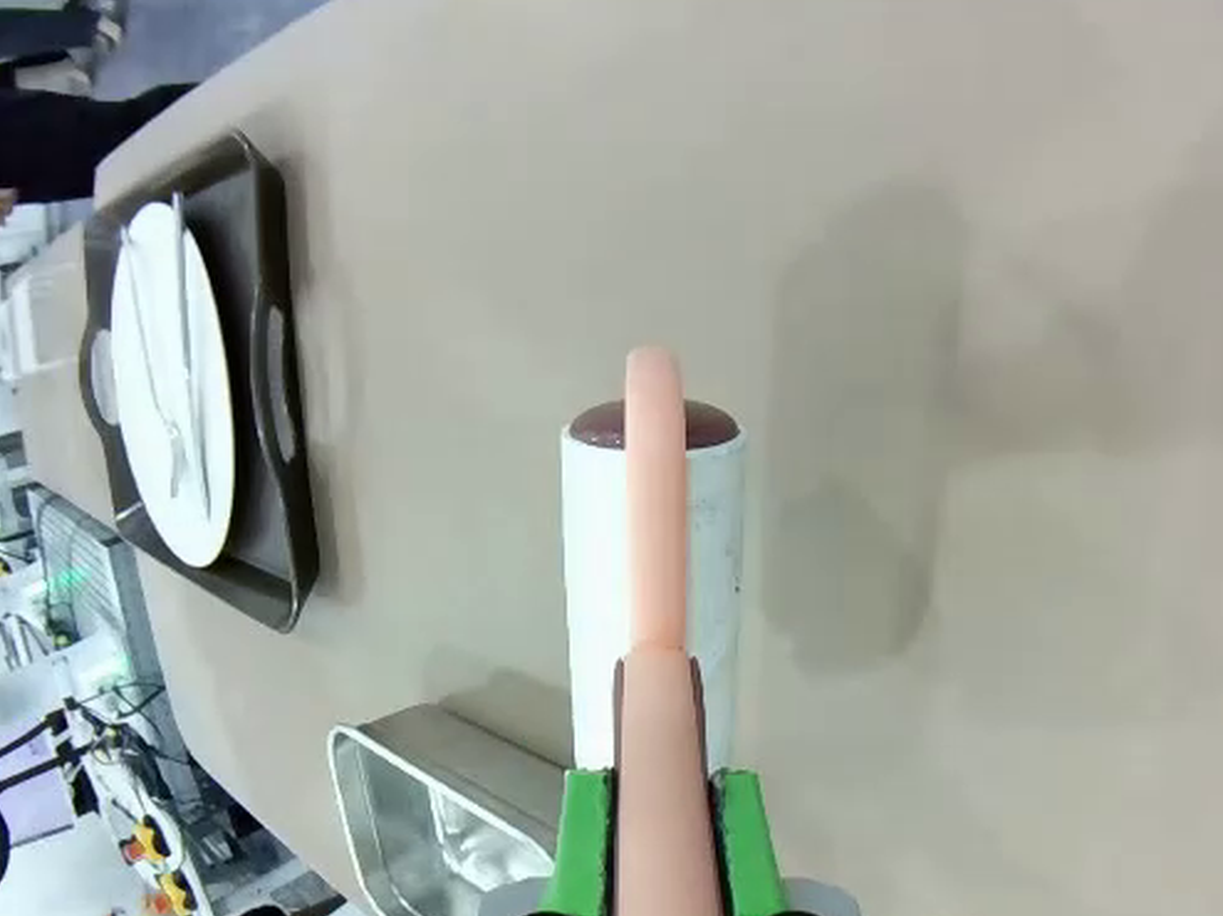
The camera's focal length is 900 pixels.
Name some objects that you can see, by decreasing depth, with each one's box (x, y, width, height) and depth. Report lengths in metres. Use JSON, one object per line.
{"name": "white plate", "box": [111, 203, 124, 364], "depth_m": 0.555}
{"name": "black tray", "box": [79, 134, 240, 497], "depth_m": 0.532}
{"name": "white cylindrical container", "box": [562, 404, 183, 368], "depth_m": 0.183}

